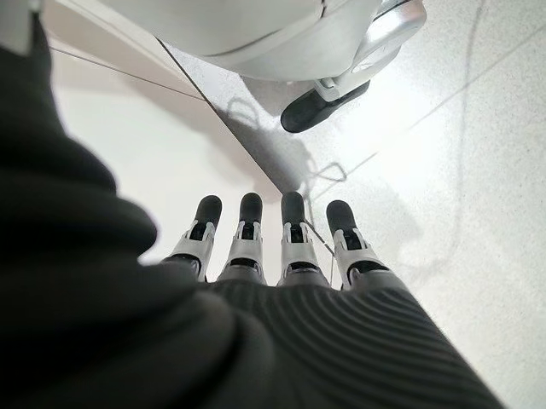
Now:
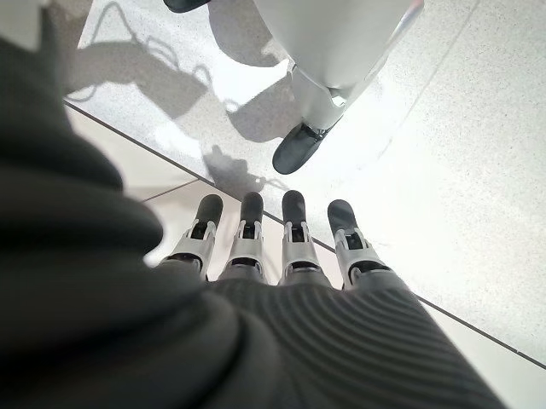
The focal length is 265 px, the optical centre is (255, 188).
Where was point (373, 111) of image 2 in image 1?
[395, 99]
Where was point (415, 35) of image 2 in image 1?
[469, 36]
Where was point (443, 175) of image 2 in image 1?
[438, 187]
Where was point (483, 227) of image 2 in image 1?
[456, 253]
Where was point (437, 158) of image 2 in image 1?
[439, 168]
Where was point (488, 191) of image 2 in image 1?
[477, 220]
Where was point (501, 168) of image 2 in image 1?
[501, 202]
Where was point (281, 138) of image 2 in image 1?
[298, 97]
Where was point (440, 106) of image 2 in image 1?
[465, 117]
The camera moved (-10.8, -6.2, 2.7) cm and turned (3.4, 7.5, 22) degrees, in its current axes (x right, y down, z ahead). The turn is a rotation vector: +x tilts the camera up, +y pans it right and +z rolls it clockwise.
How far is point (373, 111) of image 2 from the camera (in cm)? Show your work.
In image 1: (395, 99)
Lens distortion: small
Without the rotation = (395, 99) rotated by (-3.4, -7.5, -22) degrees = (315, 83)
Shift in x = 315 − 373 = -58 px
Pixels from centre = 315 − 255 = 60 px
Depth = (focal length × move right − pixels from centre × move ahead) ÷ shift = (265 × (-10.8) − 60 × 2.7) ÷ (-58) = (-2862 − 162) ÷ (-58) = -3024 ÷ (-58) = 52.1 cm
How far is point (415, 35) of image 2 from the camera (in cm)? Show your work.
In image 1: (469, 36)
Lens distortion: too large to triangulate
Depth by eye ≈ 50.6 cm
